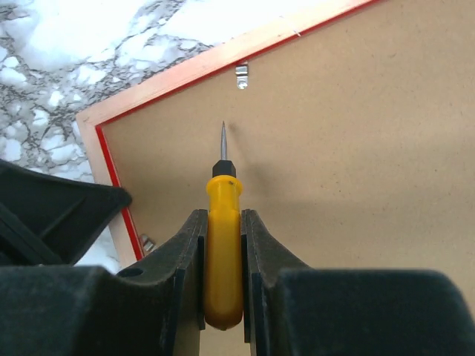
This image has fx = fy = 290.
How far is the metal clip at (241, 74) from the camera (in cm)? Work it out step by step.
True size ≈ 2.0 cm
Opposite edges: (241, 63), (241, 89)
Size in pixels = 89 − 63 = 26 px
Distance = focal length × true size ÷ size in pixels = 290 × 2.0 ÷ 26 = 22.3 cm
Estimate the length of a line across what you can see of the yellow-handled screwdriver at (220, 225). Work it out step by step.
True size ≈ 1.4 cm
Opposite edges: (208, 225), (240, 225)
Size in pixels = 240 − 208 = 32 px
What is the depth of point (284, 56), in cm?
20.1
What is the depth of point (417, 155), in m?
0.183
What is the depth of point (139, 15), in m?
0.234
